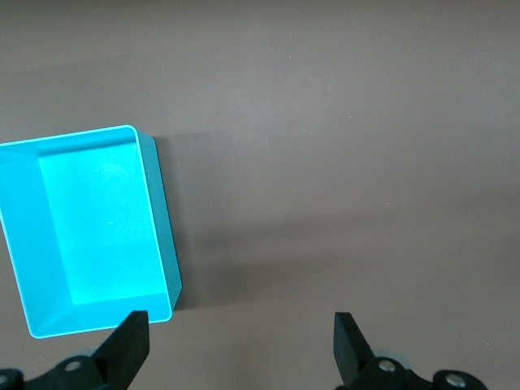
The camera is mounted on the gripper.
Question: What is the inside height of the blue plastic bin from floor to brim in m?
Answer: 0.10

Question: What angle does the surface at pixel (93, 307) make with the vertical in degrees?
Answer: 5

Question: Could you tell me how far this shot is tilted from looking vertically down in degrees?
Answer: 7

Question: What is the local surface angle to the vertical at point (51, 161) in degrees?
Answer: 88

